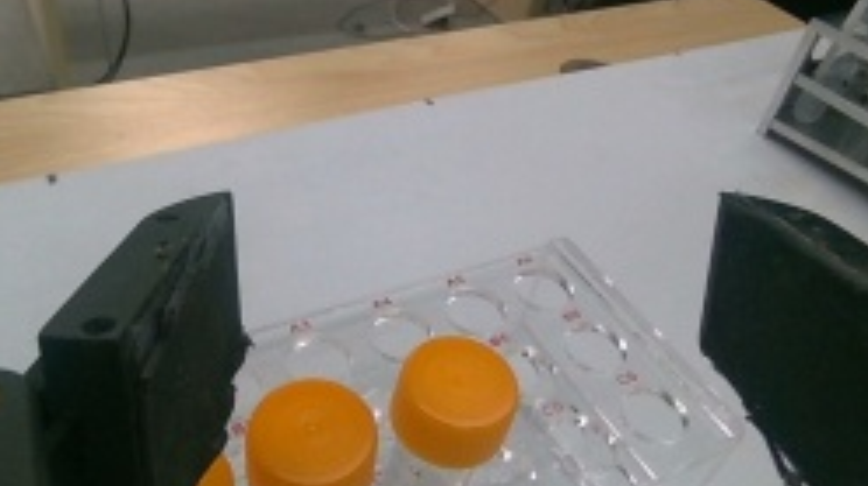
What's the minimum gripper opening that fits around the orange cap at (453, 400)? No need to be exact. Tell me briefly.
Just about 18 millimetres.
Depth estimate for the orange cap at (453, 400), please. No need to be exact. Answer in a sentence.
That's 126 millimetres.
